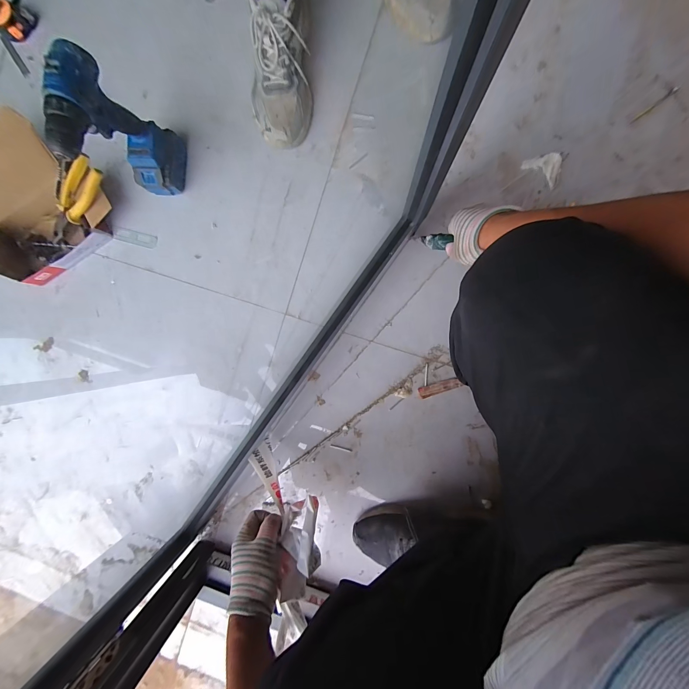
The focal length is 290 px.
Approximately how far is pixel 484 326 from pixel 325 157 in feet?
1.816

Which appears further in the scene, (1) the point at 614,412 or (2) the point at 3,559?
(2) the point at 3,559

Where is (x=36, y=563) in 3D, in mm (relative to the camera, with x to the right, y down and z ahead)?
(-701, 497, 659)

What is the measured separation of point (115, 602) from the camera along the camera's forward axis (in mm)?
403

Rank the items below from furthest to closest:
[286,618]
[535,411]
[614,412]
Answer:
1. [286,618]
2. [535,411]
3. [614,412]

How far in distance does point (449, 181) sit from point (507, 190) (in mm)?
113

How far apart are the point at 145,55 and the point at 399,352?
880 millimetres

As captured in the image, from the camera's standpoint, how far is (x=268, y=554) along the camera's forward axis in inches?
16.08

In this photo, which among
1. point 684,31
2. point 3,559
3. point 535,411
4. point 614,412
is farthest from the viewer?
point 3,559

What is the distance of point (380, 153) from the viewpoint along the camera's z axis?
0.596 m

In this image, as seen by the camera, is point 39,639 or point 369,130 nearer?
point 369,130

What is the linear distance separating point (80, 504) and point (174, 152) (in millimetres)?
788

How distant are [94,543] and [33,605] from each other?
216 millimetres

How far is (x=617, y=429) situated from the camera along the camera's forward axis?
19.5 centimetres

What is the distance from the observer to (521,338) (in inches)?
7.55

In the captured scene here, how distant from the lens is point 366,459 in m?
0.600

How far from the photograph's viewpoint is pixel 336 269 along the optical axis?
1.964 ft

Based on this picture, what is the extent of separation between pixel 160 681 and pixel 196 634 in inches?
5.54

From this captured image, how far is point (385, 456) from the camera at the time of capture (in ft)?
1.960

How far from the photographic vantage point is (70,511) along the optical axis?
2.131 feet

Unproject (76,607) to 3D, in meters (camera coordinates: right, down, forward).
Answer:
(-0.610, 0.598, 0.660)

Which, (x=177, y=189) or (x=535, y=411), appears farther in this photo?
(x=177, y=189)

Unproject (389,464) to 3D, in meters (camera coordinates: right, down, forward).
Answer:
(0.092, 0.246, 0.596)
